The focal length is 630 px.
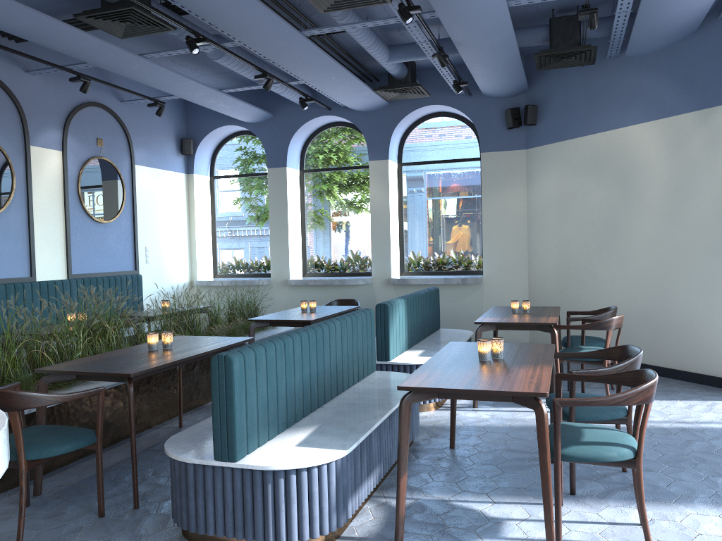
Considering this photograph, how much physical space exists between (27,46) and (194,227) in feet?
11.8

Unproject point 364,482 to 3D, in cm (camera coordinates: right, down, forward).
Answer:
(2, 113, 334)

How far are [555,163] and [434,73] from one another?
2.14 meters

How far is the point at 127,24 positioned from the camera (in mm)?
5496

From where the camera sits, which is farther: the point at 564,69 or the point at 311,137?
the point at 311,137

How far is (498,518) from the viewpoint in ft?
10.7

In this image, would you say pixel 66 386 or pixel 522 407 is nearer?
pixel 66 386

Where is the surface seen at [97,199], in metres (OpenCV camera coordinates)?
(-3.37, -0.91, 8.00)

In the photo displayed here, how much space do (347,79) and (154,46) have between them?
234 cm

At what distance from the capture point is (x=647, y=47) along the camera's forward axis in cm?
636

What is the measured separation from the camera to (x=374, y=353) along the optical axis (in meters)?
4.89

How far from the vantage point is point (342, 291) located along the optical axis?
9178mm

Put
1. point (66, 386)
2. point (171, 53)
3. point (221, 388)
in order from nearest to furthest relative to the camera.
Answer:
point (221, 388) < point (66, 386) < point (171, 53)

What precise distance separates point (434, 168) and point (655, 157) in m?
3.33

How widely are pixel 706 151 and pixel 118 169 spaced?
275 inches

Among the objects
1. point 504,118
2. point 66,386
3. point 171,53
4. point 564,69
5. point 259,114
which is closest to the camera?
point 66,386

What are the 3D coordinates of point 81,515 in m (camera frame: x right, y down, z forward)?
(-1.53, 1.34, 3.42)

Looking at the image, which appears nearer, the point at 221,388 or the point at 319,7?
the point at 221,388

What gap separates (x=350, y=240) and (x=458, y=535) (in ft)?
22.4

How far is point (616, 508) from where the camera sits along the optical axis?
131 inches

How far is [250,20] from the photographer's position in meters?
5.33

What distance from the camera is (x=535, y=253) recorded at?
8.19m

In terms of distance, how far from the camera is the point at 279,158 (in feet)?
30.9
